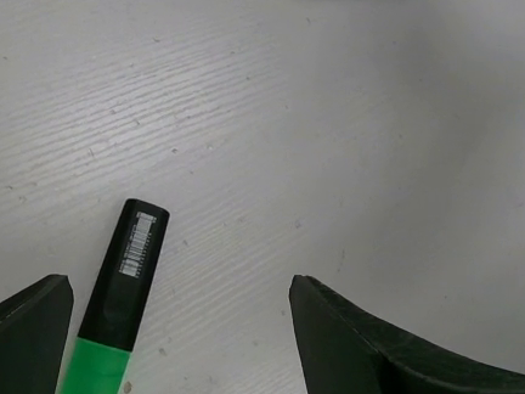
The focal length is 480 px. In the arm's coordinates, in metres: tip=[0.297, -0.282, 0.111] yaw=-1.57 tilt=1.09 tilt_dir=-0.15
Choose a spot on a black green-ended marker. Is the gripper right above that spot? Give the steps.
Black green-ended marker: at (117, 299)
Going straight down, the gripper lands at: (138, 298)
Error right in the picture ≈ -0.011 m
Error up in the picture ≈ -0.001 m
Picture right, in the arm's axes = (cos(yaw), sin(yaw)) = (cos(-1.57), sin(-1.57)) = (0.001, -1.000)
Picture up, in the arm's axes = (-sin(yaw), cos(yaw)) = (1.000, 0.001)
Move = error right * picture right + error up * picture up = -0.011 * (0.001, -1.000) + (-0.001) * (1.000, 0.001) = (-0.001, 0.011) m
New position = tip + move = (0.297, -0.282) + (-0.001, 0.011) = (0.296, -0.271) m
Distance to move = sqrt((-0.001)^2 + 0.011^2) = 0.011 m
Lined up (within 0.02 m)? 0.011 < 0.02, so yes
